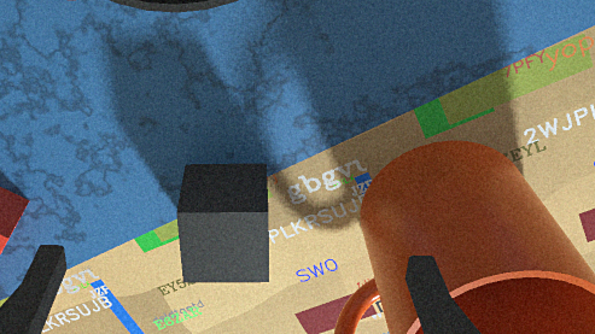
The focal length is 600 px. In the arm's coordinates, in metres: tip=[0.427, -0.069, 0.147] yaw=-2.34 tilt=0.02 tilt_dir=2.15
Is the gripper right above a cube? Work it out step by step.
Cube: at (223, 223)
Spot straight below the gripper: (242, 52)
Error right in the picture ≈ -0.007 m
Error up in the picture ≈ -0.065 m
Picture right, in the arm's axes = (cos(yaw), sin(yaw)) = (cos(-2.34), sin(-2.34)) = (-0.696, -0.718)
Picture up, in the arm's axes = (-sin(yaw), cos(yaw)) = (0.718, -0.696)
Move = error right × picture right + error up × picture up = -0.007 × (-0.696, -0.718) + (-0.065) × (0.718, -0.696) = (-0.042, 0.050) m
Goal = tip + move = (0.427, -0.069) + (-0.042, 0.050) = (0.385, -0.019) m
Length of the move = √((-0.042)² + 0.050²) = 0.065 m
Lined up (within 0.02 m)? 0.065 ≥ 0.02, so no
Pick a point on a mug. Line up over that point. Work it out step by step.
Mug: at (473, 247)
Spot straight below the gripper: (242, 52)
Error right in the picture ≈ 0.088 m
Error up in the picture ≈ -0.046 m
Picture right, in the arm's axes = (cos(yaw), sin(yaw)) = (cos(-2.34), sin(-2.34)) = (-0.696, -0.718)
Picture up, in the arm's axes = (-sin(yaw), cos(yaw)) = (0.718, -0.696)
Move = error right × picture right + error up × picture up = 0.088 × (-0.696, -0.718) + (-0.046) × (0.718, -0.696) = (-0.094, -0.031) m
Goal = tip + move = (0.427, -0.069) + (-0.094, -0.031) = (0.333, -0.100) m
Length of the move = √((-0.094)² + (-0.031)²) = 0.099 m
Lined up already (within 0.02 m)? 0.099 ≥ 0.02, so no
